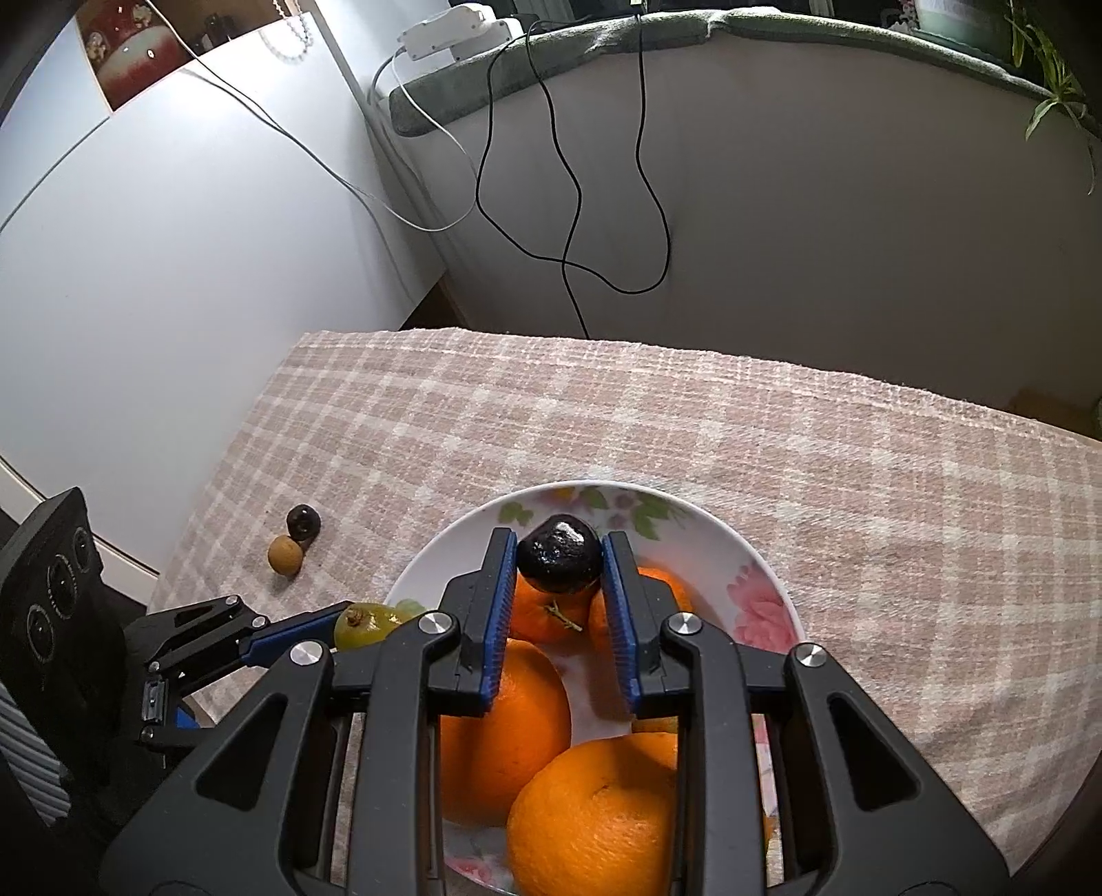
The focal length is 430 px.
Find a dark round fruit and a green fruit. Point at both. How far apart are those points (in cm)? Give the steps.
Dark round fruit: pixel (560, 552), depth ~ 11.3 cm
Green fruit: pixel (365, 624), depth ~ 13.0 cm
Difference in the image plane ~ 7.7 cm
Depth difference = 13.0 - 11.3 = 1.7 cm
Total distance = sqrt(difference in the image plane**2 + depth difference**2) = sqrt(7.7**2 + 1.7**2) = 7.9 cm
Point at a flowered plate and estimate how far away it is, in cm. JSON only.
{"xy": [736, 592], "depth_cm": 14.0}
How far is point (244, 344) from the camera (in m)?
0.387
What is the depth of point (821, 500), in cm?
17.3
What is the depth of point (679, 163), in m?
0.376
